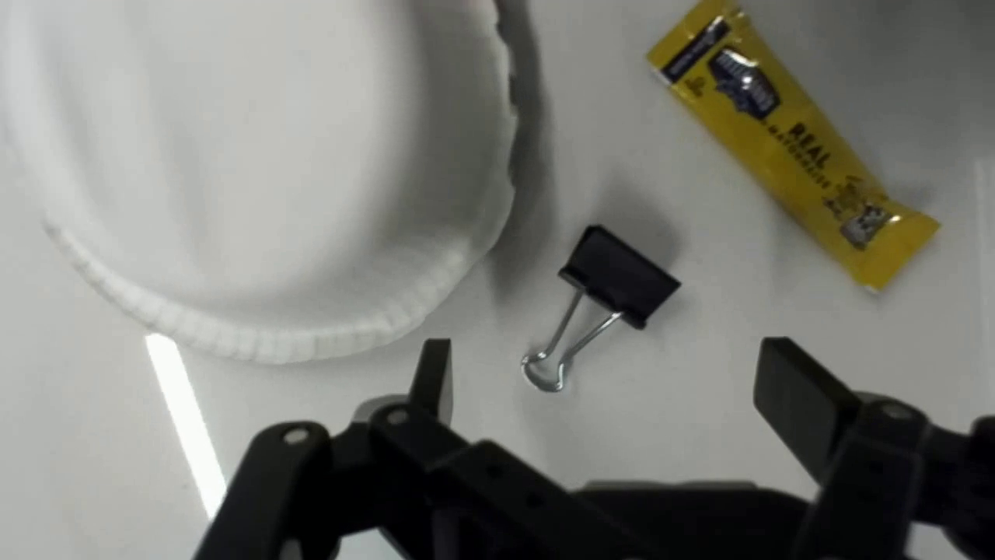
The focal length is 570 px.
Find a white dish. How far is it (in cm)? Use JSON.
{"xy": [260, 142], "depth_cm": 13.5}
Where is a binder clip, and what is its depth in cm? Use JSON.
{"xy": [609, 273], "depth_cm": 17.8}
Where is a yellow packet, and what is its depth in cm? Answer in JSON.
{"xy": [720, 68], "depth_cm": 17.3}
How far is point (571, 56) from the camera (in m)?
0.175
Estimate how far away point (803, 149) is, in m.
0.176
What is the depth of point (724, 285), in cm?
19.2
